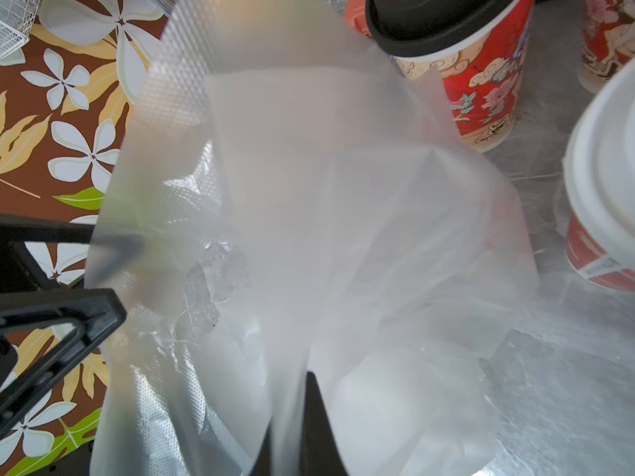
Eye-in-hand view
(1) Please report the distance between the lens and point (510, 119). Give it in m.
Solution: 0.251 m
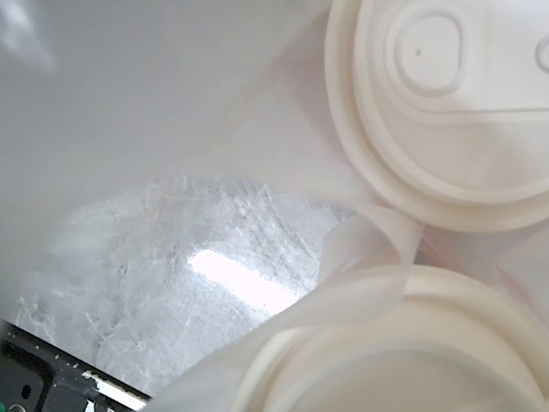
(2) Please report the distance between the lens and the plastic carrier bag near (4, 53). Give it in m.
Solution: 0.352 m
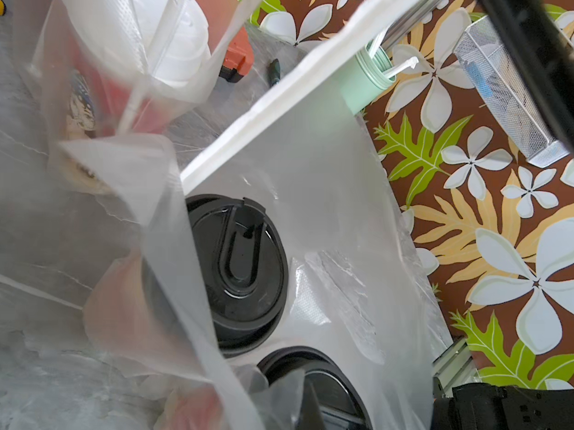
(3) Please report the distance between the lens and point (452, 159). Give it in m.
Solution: 0.743 m
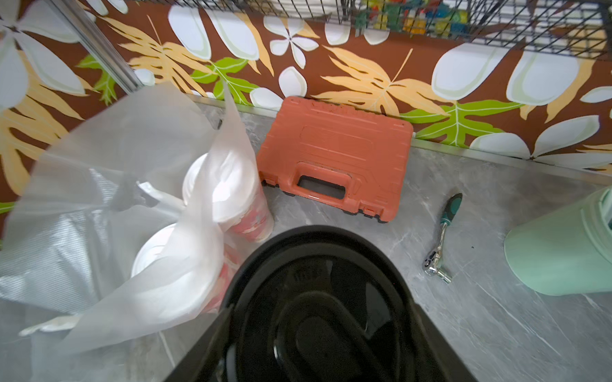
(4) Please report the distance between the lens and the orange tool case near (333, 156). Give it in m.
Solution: 0.415 m
